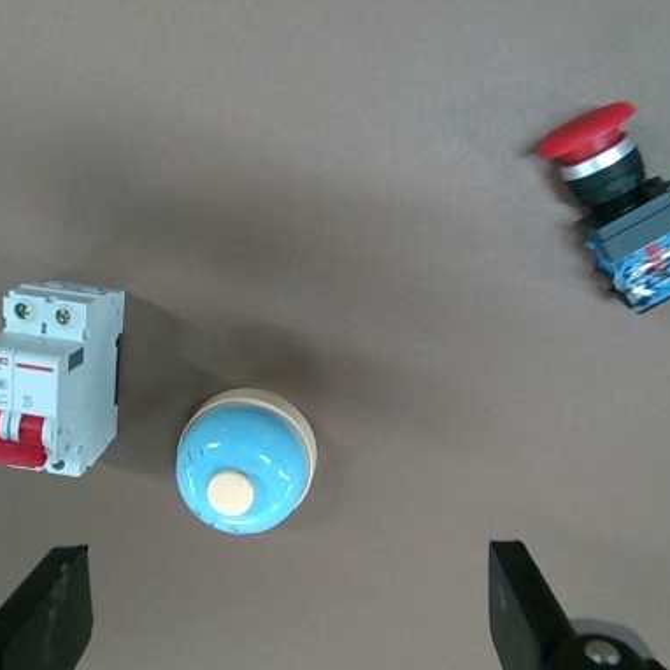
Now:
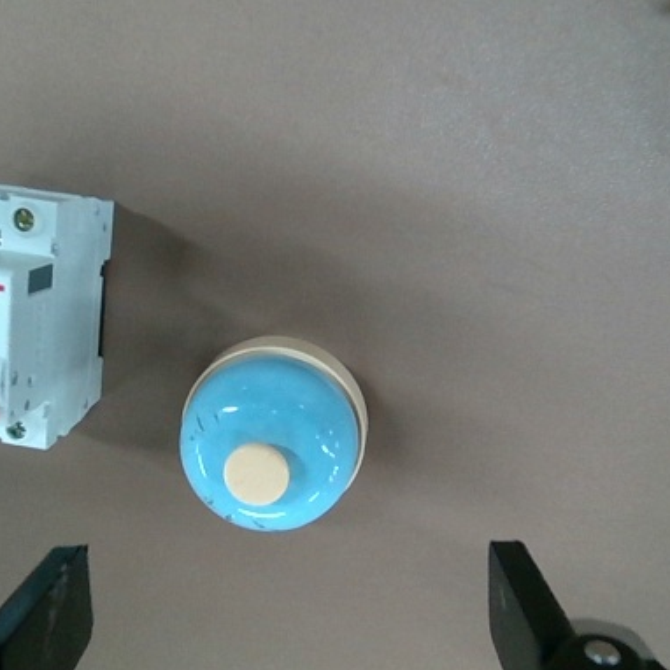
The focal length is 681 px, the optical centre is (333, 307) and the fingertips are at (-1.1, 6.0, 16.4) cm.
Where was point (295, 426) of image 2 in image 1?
[259, 458]
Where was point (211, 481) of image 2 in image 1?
[198, 498]
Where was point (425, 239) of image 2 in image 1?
[355, 319]
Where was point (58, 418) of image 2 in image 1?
[87, 453]
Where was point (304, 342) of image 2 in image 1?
[267, 393]
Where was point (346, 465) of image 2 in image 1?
[298, 484]
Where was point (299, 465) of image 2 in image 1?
[261, 486]
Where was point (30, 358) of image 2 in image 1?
[69, 414]
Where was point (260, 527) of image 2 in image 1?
[235, 531]
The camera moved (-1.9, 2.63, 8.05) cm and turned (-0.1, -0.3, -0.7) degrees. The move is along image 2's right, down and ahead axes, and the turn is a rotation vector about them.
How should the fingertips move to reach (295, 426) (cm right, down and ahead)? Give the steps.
Same point in image 1: (259, 458)
Lens distortion: small
Corrected for the turn = (259, 458) rotated by (0.1, 0.3, 0.7) degrees = (261, 456)
Shift in x = 261 − 295 = -34 px
Pixels from centre = 261 − 333 = -72 px
Depth = (focal length × move right − pixels from centre × move ahead) ÷ shift = (681 × (-1.9) − (-72) × 8.05) ÷ (-34) = (-1293.9 − (-579.6)) ÷ (-34) = -714.3 ÷ (-34) = 21.0 cm
Right of the camera = (x − centre x) × depth ÷ focal length = (295 − 333) × 21.0 ÷ 681 = -1.2 cm
Down from the camera = (y − centre y) × depth ÷ focal length = (426 − 307) × 21.0 ÷ 681 = 3.7 cm
Offset = (right, down, depth) − fingertips = (-1.2, 3.7, 21.0) − (-1.1, 6.0, 16.4) = (-0.1, -2.3, 4.6) cm
Would closing now pinch that exact spot? no
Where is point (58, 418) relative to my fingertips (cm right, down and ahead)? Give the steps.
Same point in image 1: (87, 453)
Lens distortion: small
Corrected for the turn = (87, 453) rotated by (0.1, 0.3, 0.7) degrees = (89, 448)
Shift in x = 89 − 58 = 31 px
Pixels from centre = 89 − 333 = -244 px
Depth = (focal length × move right − pixels from centre × move ahead) ÷ shift = (681 × (-1.9) − (-244) × 8.05) ÷ 31 = (-1293.9 − (-1964.2)) ÷ 31 = 670.3 ÷ 31 = 21.6 cm
Right of the camera = (x − centre x) × depth ÷ focal length = (58 − 333) × 21.6 ÷ 681 = -8.7 cm
Down from the camera = (y − centre y) × depth ÷ focal length = (418 − 307) × 21.6 ÷ 681 = 3.5 cm
Offset = (right, down, depth) − fingertips = (-8.7, 3.5, 21.6) − (-1.1, 6.0, 16.4) = (-7.6, -2.5, 5.2) cm
Would closing now pinch that exact spot? no
